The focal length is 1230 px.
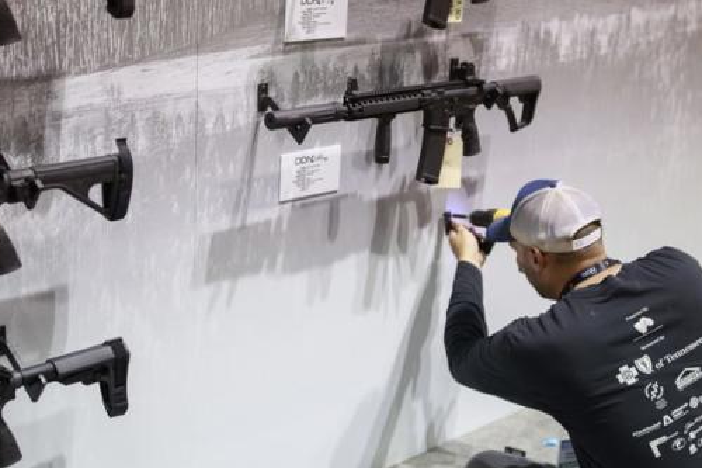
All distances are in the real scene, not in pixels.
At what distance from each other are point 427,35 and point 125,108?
1013mm

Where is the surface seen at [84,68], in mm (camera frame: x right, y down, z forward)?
(-566, -352, 2605)

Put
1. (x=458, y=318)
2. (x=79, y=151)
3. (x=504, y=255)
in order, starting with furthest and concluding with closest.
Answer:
1. (x=504, y=255)
2. (x=458, y=318)
3. (x=79, y=151)

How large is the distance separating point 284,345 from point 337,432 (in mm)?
410

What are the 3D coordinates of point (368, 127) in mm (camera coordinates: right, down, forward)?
(47, -287, 3306)

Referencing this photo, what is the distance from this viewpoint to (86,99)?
2.62m

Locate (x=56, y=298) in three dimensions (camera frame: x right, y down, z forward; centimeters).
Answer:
(-65, 14, 272)

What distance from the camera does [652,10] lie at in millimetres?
4188

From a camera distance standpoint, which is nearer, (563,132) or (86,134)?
(86,134)

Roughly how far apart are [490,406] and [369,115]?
1.38 meters

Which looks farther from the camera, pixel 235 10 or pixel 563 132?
pixel 563 132

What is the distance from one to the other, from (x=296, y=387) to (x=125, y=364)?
2.62 ft

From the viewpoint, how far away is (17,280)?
2.63 m

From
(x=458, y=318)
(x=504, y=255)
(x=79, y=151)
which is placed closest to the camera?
(x=79, y=151)

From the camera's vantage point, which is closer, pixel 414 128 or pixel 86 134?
pixel 86 134

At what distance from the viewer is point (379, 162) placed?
3.29 meters

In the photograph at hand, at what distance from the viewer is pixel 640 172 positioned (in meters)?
4.39

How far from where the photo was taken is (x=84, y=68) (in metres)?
2.60

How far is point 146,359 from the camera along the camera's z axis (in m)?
2.96

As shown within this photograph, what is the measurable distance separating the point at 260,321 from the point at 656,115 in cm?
188

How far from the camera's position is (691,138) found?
4593mm

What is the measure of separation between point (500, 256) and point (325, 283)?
80cm

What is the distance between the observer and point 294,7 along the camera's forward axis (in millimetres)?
2977
